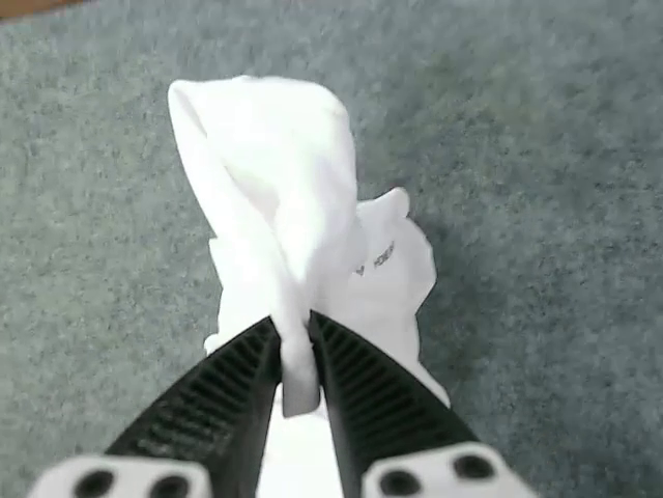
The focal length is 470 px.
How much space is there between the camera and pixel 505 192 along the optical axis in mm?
247

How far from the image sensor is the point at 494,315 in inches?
9.59

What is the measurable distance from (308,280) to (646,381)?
7.59 inches

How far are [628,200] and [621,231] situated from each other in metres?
0.016

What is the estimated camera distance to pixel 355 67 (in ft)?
0.863

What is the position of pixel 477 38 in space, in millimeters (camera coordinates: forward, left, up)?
(253, -81, 109)

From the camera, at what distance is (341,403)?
96 millimetres

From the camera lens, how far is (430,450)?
81 mm

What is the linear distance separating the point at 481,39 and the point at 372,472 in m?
0.241

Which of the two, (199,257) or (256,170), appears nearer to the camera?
(256,170)

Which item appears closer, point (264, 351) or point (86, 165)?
point (264, 351)

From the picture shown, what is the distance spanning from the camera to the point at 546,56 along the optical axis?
0.810ft

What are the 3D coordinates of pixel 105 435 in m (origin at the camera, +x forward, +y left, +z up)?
(0.275, 0.128, -0.112)

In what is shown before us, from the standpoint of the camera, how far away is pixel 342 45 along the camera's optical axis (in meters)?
0.265

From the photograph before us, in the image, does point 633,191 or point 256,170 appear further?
point 633,191

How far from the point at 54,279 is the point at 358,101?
0.210 metres

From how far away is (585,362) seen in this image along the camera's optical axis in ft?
0.772
